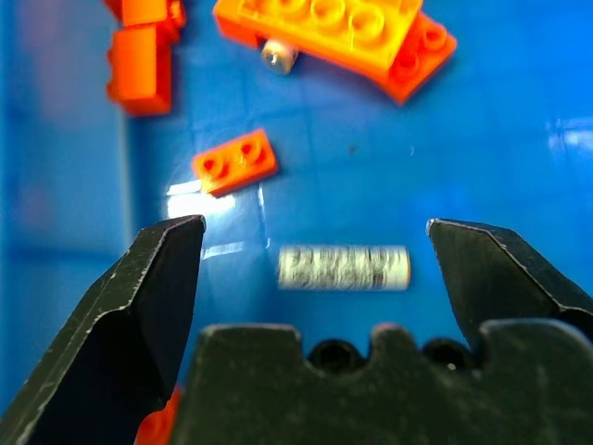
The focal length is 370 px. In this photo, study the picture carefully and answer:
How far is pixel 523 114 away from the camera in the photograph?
14.3 cm

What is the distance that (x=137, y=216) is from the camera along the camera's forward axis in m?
0.138

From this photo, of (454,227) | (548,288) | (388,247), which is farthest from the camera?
(388,247)

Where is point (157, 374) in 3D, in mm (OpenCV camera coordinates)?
(-25, 28, 67)

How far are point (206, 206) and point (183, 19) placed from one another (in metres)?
0.080

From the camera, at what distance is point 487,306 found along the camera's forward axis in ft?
0.257

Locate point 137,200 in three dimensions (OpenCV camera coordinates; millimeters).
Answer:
(-59, -8, 139)

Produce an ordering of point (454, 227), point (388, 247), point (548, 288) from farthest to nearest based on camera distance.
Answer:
point (388, 247), point (454, 227), point (548, 288)

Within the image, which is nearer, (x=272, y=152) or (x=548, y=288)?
(x=548, y=288)

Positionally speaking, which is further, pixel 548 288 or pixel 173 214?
pixel 173 214

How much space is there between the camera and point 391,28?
12.5 centimetres

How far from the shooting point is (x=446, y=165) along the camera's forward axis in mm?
140

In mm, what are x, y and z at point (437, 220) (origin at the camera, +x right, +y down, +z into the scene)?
(41, 0, 103)

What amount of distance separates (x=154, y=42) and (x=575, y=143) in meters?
0.168

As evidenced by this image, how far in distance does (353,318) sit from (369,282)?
15 millimetres

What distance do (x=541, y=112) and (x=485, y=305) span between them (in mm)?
105

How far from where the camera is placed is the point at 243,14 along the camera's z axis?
5.14 inches

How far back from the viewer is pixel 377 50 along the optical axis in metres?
0.125

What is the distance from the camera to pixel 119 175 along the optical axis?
0.464ft

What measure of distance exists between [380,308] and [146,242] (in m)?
0.087

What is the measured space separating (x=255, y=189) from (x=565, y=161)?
0.393ft

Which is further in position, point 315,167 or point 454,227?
point 315,167

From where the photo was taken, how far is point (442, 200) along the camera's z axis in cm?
13.7
